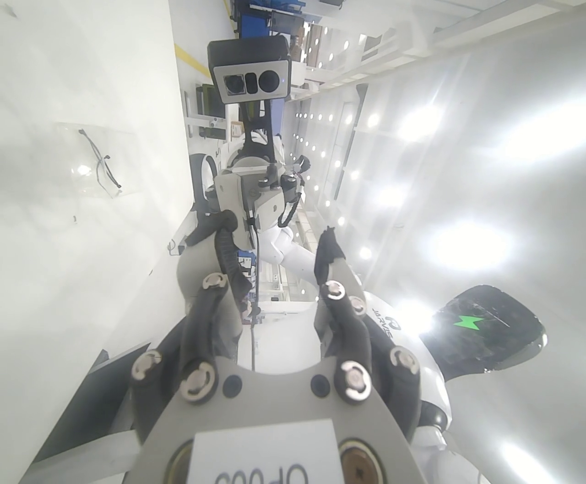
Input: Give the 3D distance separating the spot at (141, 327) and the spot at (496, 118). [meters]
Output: 6.293 m.
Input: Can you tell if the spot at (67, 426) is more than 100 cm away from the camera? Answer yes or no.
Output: No.
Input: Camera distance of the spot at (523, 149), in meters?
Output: 3.417 m.
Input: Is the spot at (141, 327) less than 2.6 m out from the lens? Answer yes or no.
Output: Yes.
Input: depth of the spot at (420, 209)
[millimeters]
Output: 4615 mm.
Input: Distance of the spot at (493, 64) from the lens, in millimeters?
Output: 3822 mm.
